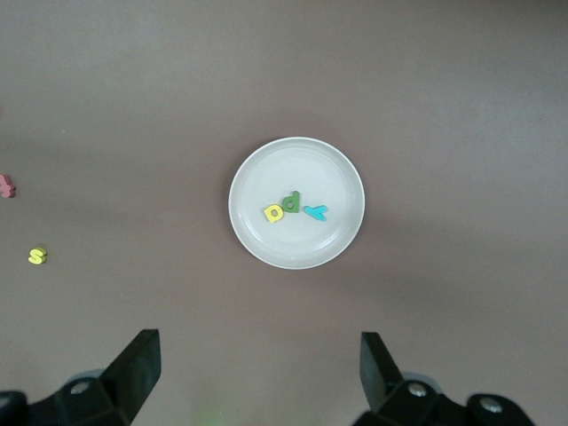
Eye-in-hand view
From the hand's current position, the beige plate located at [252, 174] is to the left.
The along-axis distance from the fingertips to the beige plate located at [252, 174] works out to 34.9 cm.
